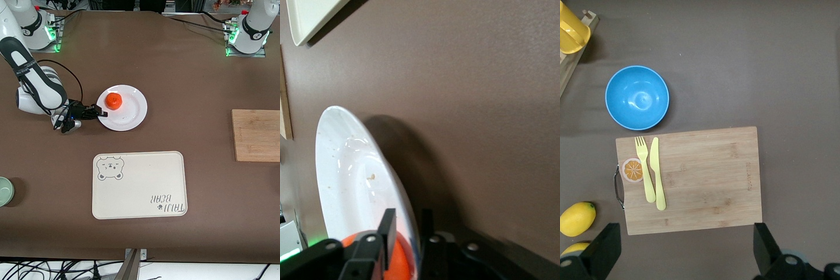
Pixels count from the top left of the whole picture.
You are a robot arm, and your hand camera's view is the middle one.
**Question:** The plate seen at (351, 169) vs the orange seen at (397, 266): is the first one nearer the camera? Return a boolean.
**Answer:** False

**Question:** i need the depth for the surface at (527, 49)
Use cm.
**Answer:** Approximately 10.0 cm

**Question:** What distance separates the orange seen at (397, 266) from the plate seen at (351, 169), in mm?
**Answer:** Approximately 129 mm

